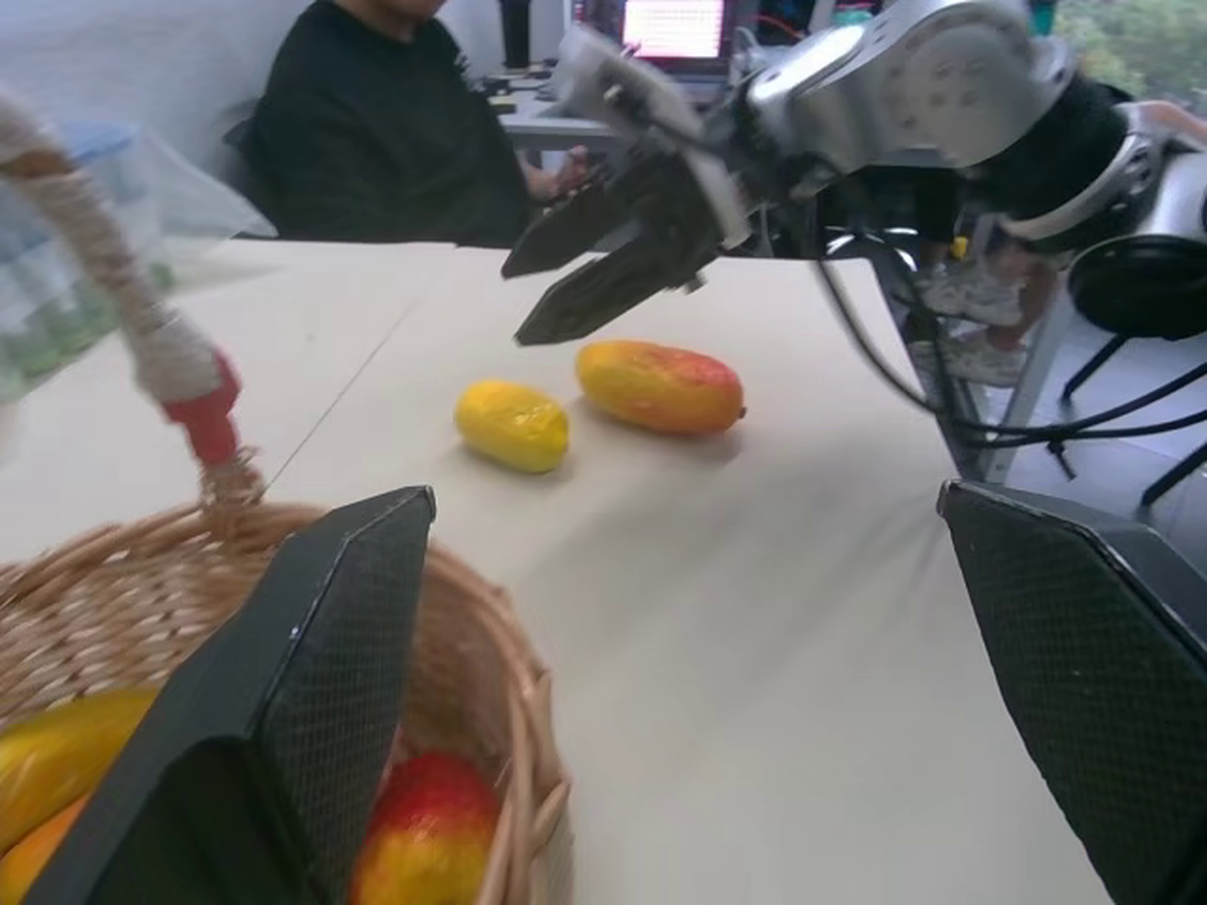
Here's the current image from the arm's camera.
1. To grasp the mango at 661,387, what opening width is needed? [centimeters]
5.2 centimeters
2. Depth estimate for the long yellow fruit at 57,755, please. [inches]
9.2 inches
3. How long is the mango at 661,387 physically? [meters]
0.108 meters
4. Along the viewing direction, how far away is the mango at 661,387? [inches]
17.7 inches
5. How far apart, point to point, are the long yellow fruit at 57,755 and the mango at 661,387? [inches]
13.0 inches
